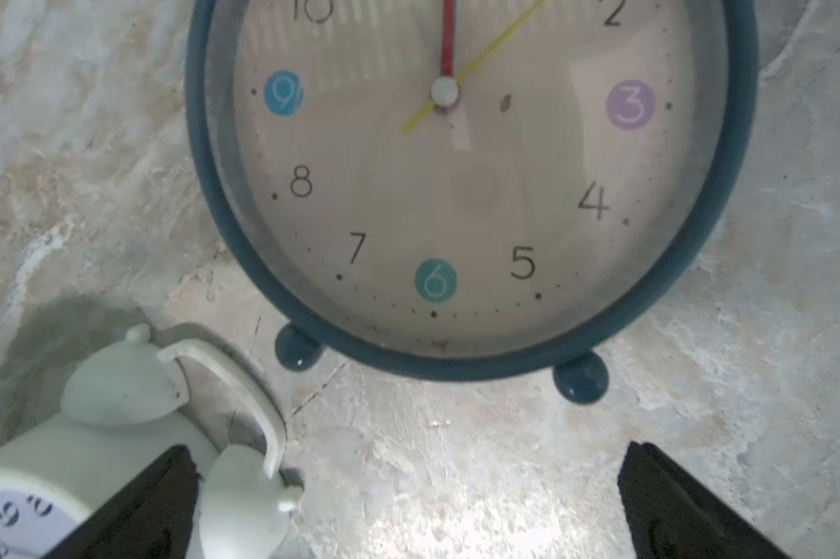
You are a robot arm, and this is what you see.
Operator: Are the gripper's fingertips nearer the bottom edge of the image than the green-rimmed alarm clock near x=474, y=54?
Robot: Yes.
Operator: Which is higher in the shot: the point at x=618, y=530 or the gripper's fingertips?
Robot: In the shot, the gripper's fingertips appear higher than the point at x=618, y=530.
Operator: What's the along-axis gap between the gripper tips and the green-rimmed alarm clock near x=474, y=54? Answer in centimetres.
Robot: About 6.3 centimetres.
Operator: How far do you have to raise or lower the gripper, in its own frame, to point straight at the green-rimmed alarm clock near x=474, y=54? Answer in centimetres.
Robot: You'd move 7.3 centimetres up.
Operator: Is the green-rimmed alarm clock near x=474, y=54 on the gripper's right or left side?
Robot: Right, that's it.
